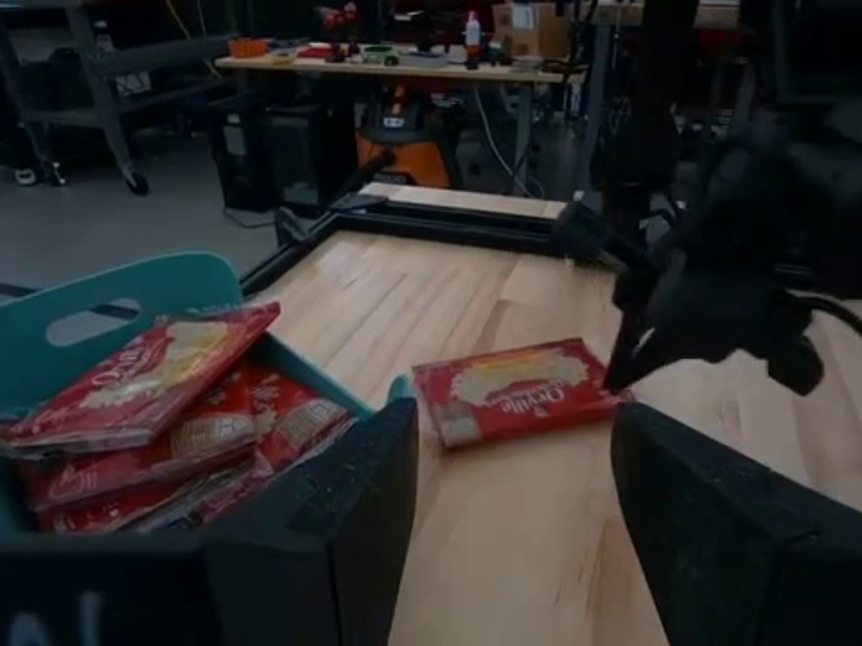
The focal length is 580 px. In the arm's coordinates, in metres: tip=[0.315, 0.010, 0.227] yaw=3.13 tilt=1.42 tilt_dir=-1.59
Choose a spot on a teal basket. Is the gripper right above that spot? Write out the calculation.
Teal basket: pixel (0, 350)
Where the gripper would land: below the image
Error right in the image ~ -0.290 m
Error up in the image ~ 0.210 m
Image right, in the arm's axes = (cos(yaw), sin(yaw)) = (cos(3.13), sin(3.13)) = (-1.000, 0.012)
Image up, in the arm's axes = (-sin(yaw), cos(yaw)) = (-0.012, -1.000)
Move = error right * image right + error up * image up = -0.290 * (-1.000, 0.012) + 0.210 * (-0.012, -1.000) = (0.287, -0.213) m
Target = tip + move = (0.315, 0.010) + (0.287, -0.213) = (0.602, -0.203) m
Length of the move = sqrt(0.287**2 + (-0.213)**2) = 0.357 m
Lined up (within 0.02 m)? 0.357 >= 0.02, so no
